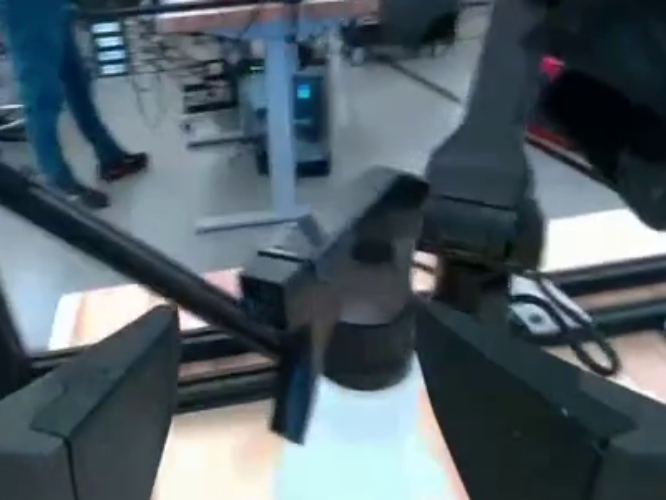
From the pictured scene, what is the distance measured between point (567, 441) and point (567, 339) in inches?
16.31

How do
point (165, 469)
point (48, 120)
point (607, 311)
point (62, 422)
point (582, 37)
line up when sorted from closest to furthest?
point (62, 422) → point (582, 37) → point (165, 469) → point (607, 311) → point (48, 120)

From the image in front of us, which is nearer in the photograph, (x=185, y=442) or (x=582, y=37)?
(x=582, y=37)

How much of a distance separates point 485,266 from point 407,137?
8.007ft

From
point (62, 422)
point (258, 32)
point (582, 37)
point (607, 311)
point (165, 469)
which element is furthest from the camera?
point (258, 32)

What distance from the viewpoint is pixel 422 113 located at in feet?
9.940

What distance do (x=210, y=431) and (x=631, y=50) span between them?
0.331 metres

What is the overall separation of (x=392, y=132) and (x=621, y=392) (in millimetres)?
2818

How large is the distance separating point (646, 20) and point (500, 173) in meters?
0.185

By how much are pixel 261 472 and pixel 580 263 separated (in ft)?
1.193

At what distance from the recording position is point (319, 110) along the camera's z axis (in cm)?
233.8

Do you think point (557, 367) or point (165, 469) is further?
point (165, 469)

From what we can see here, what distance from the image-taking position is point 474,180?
0.373 meters

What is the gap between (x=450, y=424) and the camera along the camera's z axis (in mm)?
97

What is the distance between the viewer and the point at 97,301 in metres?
0.506

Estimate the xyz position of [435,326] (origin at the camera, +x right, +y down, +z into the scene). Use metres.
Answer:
(0.018, 0.014, 0.103)

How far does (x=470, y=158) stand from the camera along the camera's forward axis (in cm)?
37.7

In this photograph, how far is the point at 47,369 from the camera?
0.413m

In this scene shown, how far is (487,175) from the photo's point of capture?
370mm

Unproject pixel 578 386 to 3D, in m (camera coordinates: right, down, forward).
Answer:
(0.032, 0.018, 0.077)

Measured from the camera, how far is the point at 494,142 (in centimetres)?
37.4

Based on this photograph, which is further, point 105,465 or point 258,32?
point 258,32

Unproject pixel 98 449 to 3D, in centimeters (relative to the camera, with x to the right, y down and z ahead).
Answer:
(-2.7, 2.3, 6.0)
